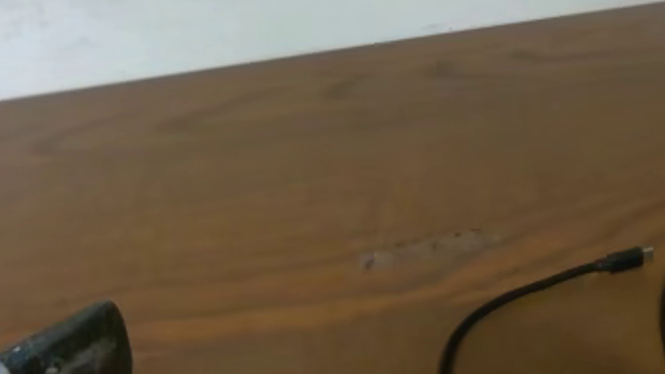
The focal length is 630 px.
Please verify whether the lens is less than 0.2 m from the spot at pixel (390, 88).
No.
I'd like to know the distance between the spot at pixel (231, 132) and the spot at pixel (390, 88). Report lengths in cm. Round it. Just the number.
14
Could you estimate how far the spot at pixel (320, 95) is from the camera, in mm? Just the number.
544
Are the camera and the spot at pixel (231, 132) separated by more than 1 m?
No.
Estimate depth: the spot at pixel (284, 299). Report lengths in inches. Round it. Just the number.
14
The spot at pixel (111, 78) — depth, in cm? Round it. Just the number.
62
